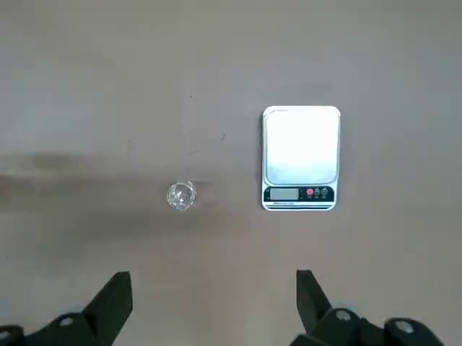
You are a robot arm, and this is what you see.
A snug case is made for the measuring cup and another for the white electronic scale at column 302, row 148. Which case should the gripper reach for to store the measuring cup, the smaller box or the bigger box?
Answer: The smaller box.
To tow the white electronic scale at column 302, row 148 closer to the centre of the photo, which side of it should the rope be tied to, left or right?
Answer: Left.
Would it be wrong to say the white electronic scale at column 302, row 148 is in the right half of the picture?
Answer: No.
